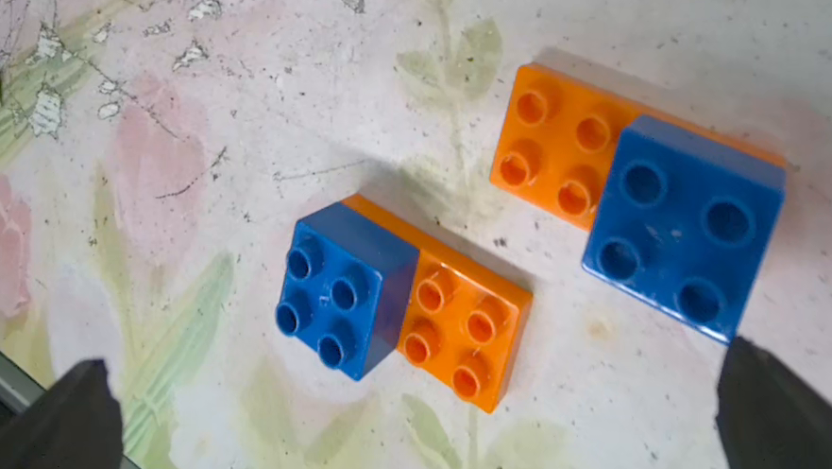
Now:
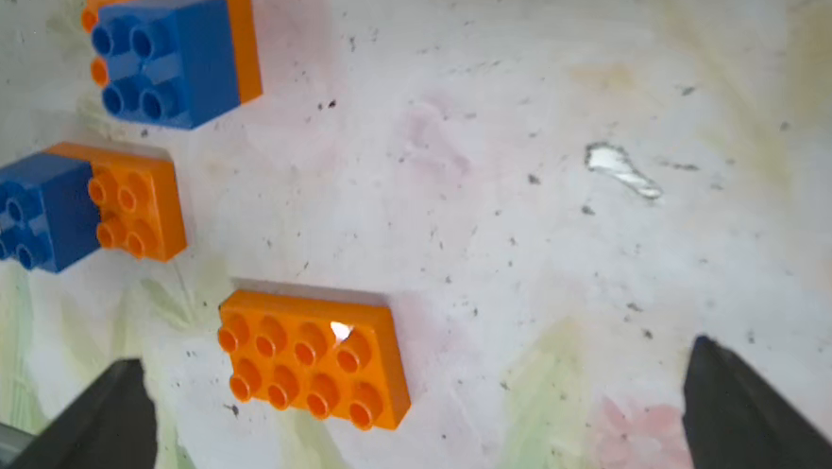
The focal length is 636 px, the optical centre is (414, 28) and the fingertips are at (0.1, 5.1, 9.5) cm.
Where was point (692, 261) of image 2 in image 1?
out of view
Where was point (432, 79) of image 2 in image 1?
out of view
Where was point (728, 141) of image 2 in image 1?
out of view
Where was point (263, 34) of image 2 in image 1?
[786, 223]
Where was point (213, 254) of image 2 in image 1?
[545, 423]
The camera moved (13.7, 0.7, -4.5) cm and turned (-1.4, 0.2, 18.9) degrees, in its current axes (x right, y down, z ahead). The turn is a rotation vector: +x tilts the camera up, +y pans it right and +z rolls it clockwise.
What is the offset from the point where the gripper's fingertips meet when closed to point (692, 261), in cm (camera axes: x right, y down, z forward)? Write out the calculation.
Same point in image 1: out of view, so can't triangulate
Depth by eye ~ 14.4 cm
Right of the camera ~ 6.3 cm
Down from the camera ~ 4.9 cm
Offset = (right, down, depth) - fingertips = (6.3, 4.9, 14.4) - (0.1, 5.1, 9.5) = (6.2, -0.2, 4.9) cm
Would the fingertips close on that exact spot? no
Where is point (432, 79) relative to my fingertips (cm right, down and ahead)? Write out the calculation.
Same point in image 1: out of view, so can't triangulate
Depth by eye ~ 16.7 cm
Right of the camera = (x - centre x) * depth / focal length = (432 - 414) * 16.7 / 636 = 0.5 cm
Down from the camera = (y - centre y) * depth / focal length = (79 - 28) * 16.7 / 636 = 1.3 cm
Offset = (right, down, depth) - fingertips = (0.5, 1.3, 16.7) - (0.1, 5.1, 9.5) = (0.4, -3.8, 7.2) cm
Would the fingertips close on that exact spot? no
